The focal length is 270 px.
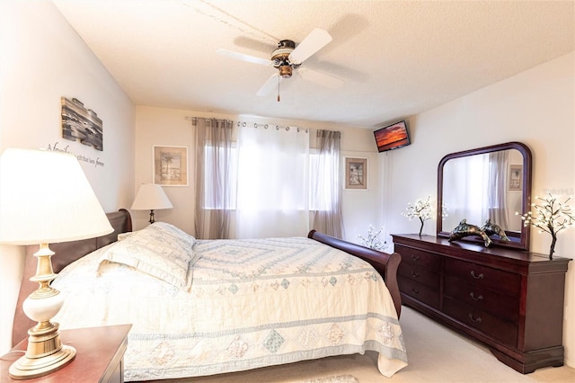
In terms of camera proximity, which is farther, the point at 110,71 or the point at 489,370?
the point at 110,71

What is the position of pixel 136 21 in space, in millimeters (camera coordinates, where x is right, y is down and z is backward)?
(-1049, -1179, -1864)

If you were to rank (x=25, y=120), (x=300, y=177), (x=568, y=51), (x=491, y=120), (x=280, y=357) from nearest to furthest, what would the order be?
(x=25, y=120)
(x=280, y=357)
(x=568, y=51)
(x=491, y=120)
(x=300, y=177)

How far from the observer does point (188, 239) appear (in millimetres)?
2756

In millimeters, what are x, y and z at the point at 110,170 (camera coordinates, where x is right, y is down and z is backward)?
(-1814, -217, -2766)

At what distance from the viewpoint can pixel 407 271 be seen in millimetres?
3322

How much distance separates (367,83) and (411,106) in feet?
3.64

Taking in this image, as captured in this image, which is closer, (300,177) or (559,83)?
(559,83)

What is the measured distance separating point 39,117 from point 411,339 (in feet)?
11.1

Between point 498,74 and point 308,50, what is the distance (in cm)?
213

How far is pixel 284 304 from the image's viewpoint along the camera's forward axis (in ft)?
6.09

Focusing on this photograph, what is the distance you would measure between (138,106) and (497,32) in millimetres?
4035

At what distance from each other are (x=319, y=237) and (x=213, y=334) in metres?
1.89

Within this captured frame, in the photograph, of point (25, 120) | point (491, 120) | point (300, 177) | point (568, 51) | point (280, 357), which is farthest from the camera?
point (300, 177)

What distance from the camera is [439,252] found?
2.88 meters

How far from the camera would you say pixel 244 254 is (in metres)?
2.51

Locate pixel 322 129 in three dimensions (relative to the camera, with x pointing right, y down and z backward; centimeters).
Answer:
(58, -104, -453)

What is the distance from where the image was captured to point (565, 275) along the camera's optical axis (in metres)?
2.24

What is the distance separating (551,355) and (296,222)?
306 centimetres

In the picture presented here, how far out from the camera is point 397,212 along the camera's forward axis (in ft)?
14.6

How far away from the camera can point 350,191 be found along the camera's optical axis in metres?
4.72

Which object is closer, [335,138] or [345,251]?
[345,251]

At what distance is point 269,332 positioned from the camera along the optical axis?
180 centimetres
